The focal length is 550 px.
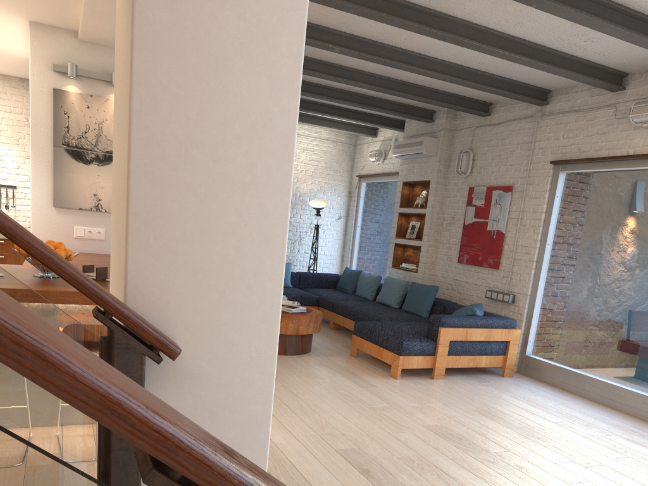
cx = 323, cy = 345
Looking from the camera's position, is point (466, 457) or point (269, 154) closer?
point (269, 154)

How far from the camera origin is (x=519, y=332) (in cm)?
593

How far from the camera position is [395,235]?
26.9ft

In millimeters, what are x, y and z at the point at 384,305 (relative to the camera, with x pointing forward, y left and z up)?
(7483, -820, 541)

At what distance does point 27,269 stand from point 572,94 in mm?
5288

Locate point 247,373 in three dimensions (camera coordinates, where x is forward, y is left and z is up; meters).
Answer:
(1.66, 0.23, -0.08)

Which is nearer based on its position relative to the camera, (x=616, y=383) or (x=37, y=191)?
(x=37, y=191)

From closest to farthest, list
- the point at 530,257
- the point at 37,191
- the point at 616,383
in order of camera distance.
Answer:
the point at 37,191
the point at 616,383
the point at 530,257

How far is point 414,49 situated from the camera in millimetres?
5010

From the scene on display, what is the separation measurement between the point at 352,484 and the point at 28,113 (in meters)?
6.70

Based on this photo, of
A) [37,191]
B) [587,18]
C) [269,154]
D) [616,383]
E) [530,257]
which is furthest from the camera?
[530,257]

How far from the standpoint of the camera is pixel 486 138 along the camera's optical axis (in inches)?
264

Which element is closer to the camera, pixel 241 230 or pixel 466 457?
pixel 241 230

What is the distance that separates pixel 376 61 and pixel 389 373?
294 cm

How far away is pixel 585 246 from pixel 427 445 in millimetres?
3101

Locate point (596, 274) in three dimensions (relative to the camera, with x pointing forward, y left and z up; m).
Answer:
(5.45, -2.69, 0.71)

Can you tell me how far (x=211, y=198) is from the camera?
58.7 inches

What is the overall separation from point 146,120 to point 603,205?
5.17 metres

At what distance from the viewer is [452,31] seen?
4243 mm

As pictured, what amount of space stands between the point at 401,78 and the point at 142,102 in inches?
210

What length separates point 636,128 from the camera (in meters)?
4.97

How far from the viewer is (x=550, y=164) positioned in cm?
584

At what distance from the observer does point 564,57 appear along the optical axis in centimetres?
473
